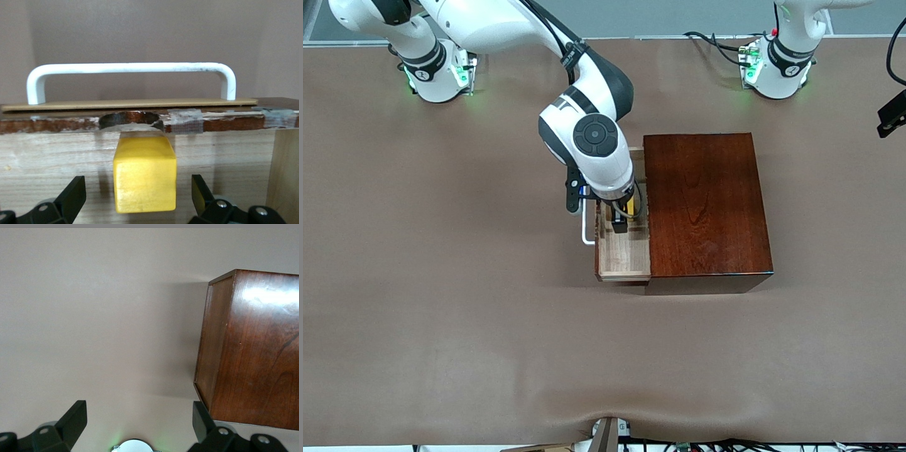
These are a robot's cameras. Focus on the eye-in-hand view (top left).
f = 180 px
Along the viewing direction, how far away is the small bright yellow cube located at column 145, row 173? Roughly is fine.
I'd estimate 5 in.

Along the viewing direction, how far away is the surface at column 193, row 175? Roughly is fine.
I'd estimate 6 in.

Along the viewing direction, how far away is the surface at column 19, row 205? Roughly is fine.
I'd estimate 8 in.

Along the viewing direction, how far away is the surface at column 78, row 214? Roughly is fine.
I'd estimate 8 in.

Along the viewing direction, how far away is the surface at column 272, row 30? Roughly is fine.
I'd estimate 11 in.

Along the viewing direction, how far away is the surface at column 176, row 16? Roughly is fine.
I'd estimate 10 in.

